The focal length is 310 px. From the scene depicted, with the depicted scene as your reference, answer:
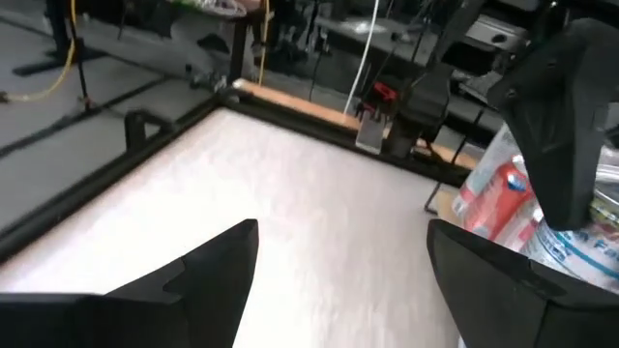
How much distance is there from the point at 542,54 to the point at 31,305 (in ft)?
0.628

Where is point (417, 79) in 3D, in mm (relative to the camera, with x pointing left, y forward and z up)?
(-177, 527, 164)

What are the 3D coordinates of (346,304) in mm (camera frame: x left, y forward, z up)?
(-37, 338, -138)

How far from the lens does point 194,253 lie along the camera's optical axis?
77 mm

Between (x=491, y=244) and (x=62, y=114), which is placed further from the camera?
(x=62, y=114)

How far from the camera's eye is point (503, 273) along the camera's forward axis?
6.9 cm

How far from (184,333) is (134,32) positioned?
396.1 cm

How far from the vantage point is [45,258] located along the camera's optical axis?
0.965 ft

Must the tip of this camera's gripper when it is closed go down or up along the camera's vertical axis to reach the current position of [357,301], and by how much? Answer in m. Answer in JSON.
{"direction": "down", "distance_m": 0.118}

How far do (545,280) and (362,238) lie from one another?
1.214 feet

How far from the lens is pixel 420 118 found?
0.538 m

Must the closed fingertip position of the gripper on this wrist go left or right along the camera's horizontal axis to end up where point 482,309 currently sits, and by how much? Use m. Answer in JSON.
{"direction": "right", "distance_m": 0.032}

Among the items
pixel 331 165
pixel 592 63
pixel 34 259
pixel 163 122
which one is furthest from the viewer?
pixel 331 165

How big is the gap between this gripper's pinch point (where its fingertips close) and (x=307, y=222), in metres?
0.319

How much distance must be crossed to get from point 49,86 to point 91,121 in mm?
508

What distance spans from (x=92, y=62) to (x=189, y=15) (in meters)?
0.905

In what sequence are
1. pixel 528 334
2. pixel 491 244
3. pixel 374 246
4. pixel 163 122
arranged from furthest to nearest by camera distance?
pixel 163 122 > pixel 374 246 > pixel 491 244 > pixel 528 334

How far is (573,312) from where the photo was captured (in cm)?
5.3

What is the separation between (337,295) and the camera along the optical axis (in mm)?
345

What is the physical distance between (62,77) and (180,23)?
94.4cm

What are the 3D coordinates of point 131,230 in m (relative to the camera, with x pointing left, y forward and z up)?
(0.200, 0.343, -0.059)

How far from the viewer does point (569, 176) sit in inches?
5.41

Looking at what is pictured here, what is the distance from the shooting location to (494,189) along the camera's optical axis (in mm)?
340

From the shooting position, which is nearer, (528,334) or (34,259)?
(528,334)

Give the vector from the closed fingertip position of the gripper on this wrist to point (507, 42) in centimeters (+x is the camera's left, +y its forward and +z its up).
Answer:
(-8.4, 4.0, 8.4)

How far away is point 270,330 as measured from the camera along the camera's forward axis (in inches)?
11.62

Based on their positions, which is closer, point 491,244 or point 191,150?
point 491,244
